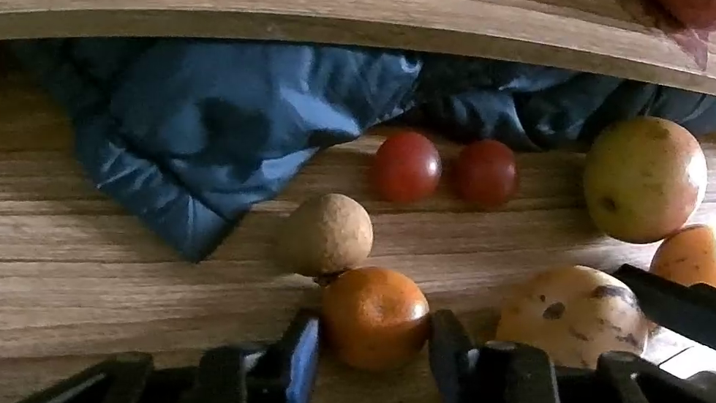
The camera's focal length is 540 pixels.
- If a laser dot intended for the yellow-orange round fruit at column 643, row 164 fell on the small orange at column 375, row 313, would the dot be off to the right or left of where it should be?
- Left.
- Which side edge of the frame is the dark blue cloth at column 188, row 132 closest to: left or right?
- Left.
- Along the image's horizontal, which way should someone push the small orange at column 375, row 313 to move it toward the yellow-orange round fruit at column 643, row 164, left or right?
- Right.
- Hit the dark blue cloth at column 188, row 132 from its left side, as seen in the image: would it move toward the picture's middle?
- Yes.
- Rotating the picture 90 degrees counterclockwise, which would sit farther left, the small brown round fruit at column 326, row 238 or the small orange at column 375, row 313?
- The small brown round fruit.
